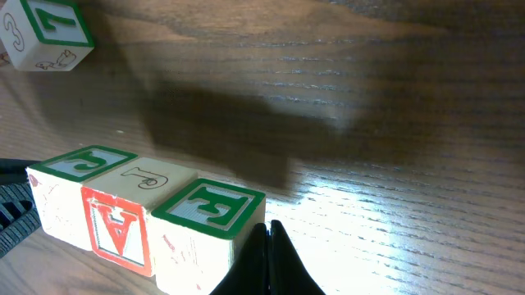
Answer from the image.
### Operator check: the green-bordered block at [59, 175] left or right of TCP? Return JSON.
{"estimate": "left"}

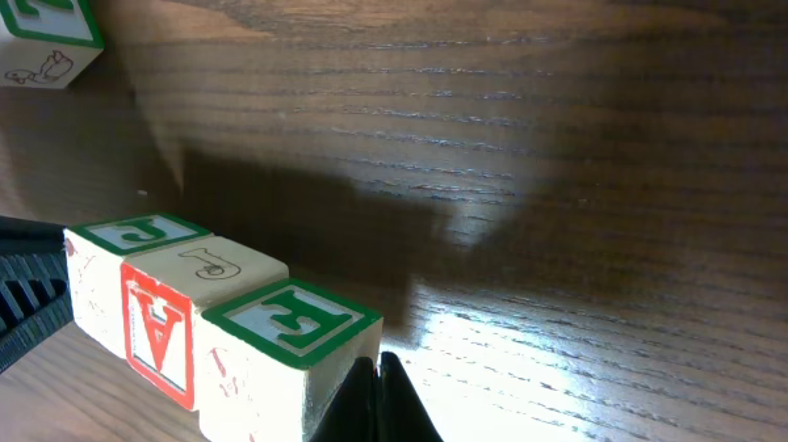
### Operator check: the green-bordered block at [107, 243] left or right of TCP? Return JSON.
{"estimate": "left"}

